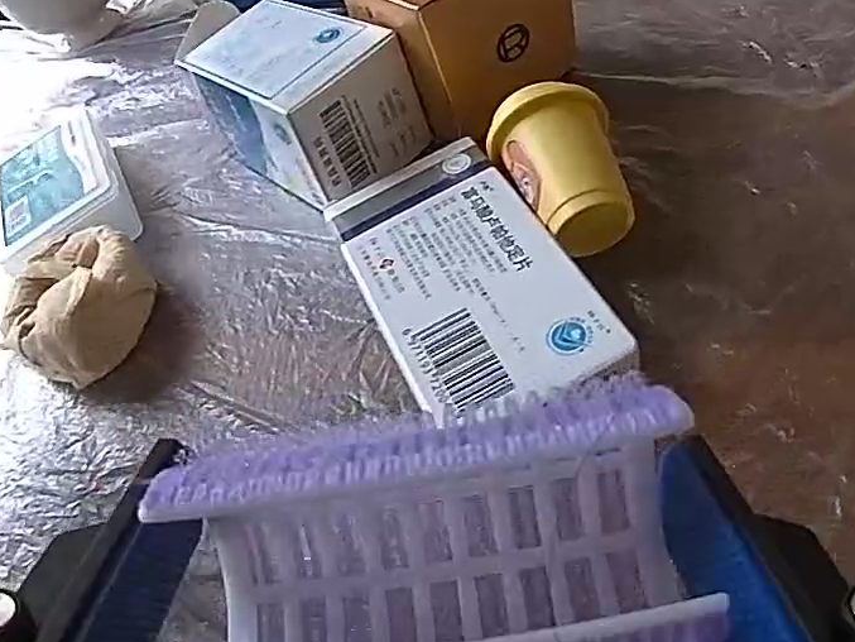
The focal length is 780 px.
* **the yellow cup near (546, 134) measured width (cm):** 2.9
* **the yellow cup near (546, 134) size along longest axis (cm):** 4.9
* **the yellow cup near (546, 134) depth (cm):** 20.7
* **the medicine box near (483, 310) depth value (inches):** 7.4
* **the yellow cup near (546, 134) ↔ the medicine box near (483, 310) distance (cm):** 5.3
